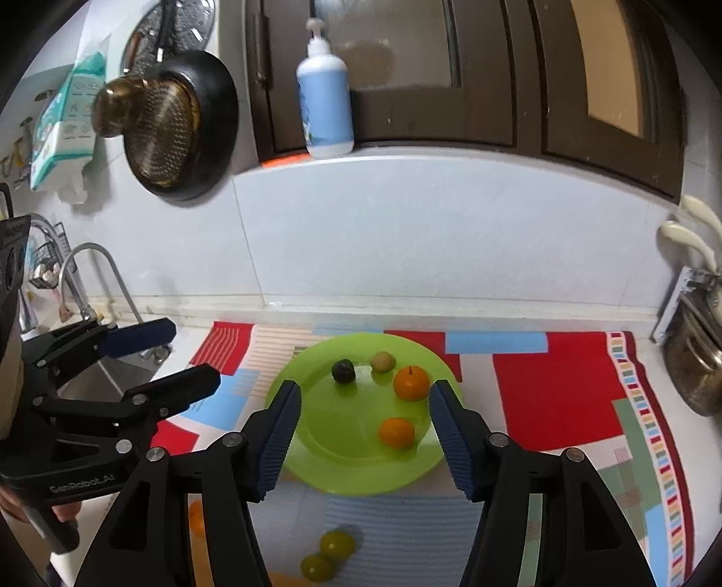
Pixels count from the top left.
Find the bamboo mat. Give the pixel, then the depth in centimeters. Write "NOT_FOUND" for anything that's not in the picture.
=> NOT_FOUND
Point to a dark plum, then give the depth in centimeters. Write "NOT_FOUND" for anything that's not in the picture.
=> 344,371, 31.9 centimeters
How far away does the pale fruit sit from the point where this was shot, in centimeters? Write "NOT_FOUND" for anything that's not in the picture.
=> 33.2 centimeters from the camera.
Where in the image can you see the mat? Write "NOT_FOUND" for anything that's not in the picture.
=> 555,398
